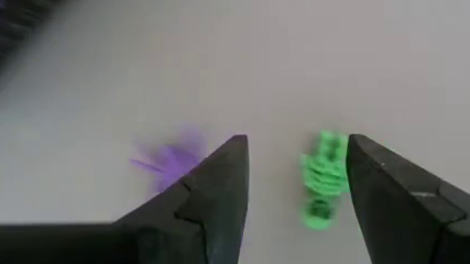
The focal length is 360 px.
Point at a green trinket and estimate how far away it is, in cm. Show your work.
Position in the image: (323, 178)
Edge pixels: (323, 131), (325, 227)
Span in pixels = sqrt((325 - 323)^2 + (227 - 131)^2) = 96 px
Real span: about 3.8 cm
Depth = focal length * real span / span in pixels = 360 * 3.8 / 96 = 14.2 cm
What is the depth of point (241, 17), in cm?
15.7
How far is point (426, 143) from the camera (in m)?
0.14
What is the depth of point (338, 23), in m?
0.15
